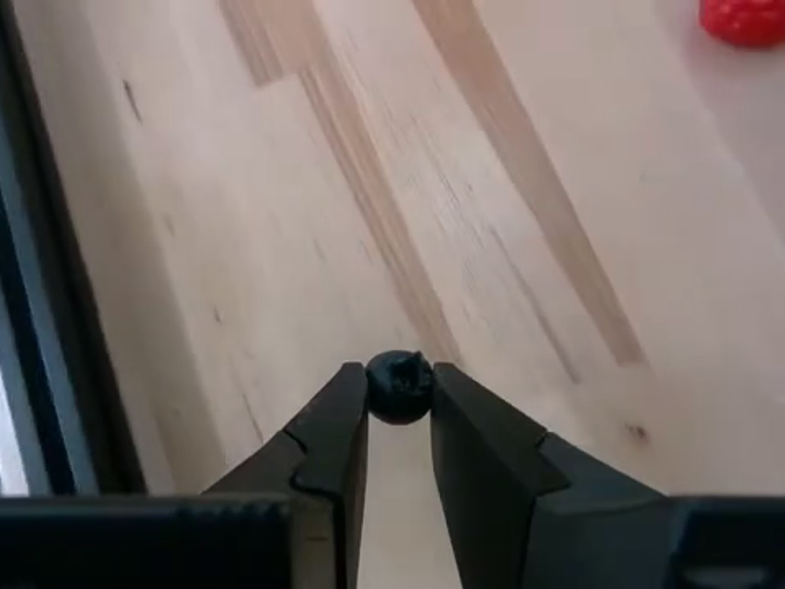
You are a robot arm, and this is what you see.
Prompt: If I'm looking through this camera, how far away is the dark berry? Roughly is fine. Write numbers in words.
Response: Four inches.

